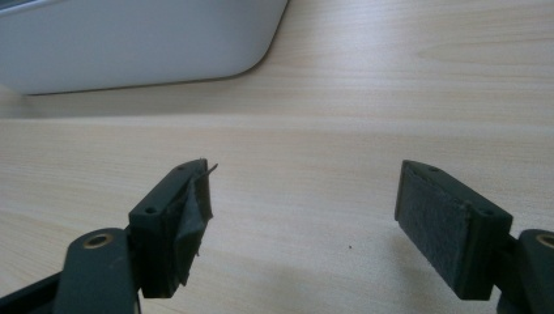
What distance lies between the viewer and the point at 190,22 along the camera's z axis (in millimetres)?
175

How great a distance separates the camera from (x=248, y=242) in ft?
0.463

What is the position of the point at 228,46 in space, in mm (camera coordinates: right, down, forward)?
(-32, -73, 188)

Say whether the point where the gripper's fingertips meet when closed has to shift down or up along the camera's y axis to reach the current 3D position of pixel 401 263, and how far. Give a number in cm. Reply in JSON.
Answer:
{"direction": "down", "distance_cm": 3.7}

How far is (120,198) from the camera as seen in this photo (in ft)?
0.619

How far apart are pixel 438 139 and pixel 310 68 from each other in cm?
9.6

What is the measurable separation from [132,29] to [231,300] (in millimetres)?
179

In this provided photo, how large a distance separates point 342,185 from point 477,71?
0.096 meters

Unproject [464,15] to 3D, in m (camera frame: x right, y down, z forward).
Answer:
(0.118, -0.089, 0.177)

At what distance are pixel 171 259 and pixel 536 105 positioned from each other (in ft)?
0.545

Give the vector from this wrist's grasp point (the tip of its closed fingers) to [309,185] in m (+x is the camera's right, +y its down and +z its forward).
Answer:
(0.008, 0.008, 0.035)

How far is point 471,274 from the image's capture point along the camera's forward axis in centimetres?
6.5

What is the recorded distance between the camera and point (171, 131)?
0.684 feet

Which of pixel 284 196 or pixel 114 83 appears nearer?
pixel 284 196

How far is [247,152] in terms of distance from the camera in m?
0.174

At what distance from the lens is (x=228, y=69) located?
8.06 inches

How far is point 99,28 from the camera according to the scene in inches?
7.57

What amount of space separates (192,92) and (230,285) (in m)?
0.153

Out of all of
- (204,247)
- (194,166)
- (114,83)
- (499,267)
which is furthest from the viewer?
(114,83)

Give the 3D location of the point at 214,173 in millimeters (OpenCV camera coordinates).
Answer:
(-37, 10, 173)

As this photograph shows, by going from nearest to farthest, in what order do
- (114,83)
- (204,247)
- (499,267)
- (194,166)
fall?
(499,267) < (194,166) < (204,247) < (114,83)

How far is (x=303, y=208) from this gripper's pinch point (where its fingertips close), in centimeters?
3.5

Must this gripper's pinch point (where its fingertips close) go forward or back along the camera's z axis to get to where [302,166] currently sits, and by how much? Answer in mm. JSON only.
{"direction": "forward", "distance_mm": 43}

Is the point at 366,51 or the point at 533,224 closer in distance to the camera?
the point at 533,224

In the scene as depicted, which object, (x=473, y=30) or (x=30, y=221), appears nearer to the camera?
(x=473, y=30)

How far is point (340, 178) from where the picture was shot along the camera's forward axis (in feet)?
0.473

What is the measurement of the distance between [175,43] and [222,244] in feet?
0.449
